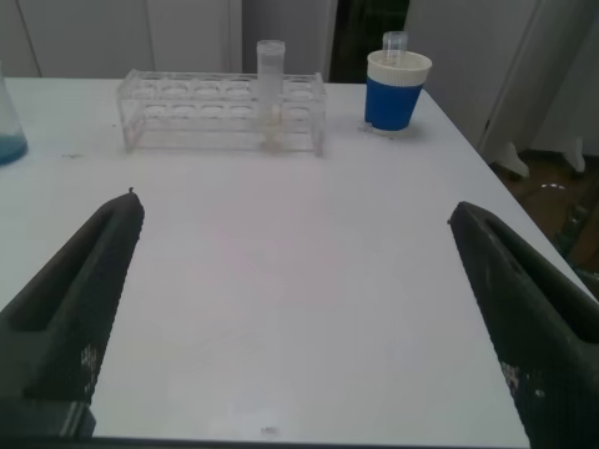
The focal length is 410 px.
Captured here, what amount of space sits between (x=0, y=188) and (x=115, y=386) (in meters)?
0.286

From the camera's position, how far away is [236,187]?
0.431 metres

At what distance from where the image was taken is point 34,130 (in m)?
0.505

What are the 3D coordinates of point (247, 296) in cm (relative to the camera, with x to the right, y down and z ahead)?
(-4.1, 5.6, 31.7)

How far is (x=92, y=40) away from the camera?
1279 millimetres

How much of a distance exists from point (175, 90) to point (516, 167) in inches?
66.87

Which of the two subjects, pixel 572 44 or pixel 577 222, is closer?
pixel 577 222

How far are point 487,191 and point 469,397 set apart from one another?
260mm

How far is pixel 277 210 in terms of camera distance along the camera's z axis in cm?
40.5

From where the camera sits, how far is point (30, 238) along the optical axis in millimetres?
347

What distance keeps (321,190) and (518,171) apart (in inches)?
65.12

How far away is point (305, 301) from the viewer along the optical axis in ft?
1.044

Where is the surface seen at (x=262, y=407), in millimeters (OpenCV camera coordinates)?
(-23, 114, 249)

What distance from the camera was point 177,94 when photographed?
1.622 ft

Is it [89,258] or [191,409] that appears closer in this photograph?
[89,258]

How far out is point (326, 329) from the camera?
0.981ft

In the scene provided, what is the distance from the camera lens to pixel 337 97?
643 mm

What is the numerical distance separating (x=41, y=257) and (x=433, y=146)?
46.1cm

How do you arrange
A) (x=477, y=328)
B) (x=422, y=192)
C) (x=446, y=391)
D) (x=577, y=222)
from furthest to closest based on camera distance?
(x=577, y=222) → (x=422, y=192) → (x=477, y=328) → (x=446, y=391)

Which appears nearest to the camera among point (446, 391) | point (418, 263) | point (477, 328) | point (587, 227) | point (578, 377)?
point (578, 377)

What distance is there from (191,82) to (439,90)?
4.384 ft

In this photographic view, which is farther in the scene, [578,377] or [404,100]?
[404,100]

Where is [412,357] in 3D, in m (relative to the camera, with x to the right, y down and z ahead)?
(0.078, 0.092, 0.288)
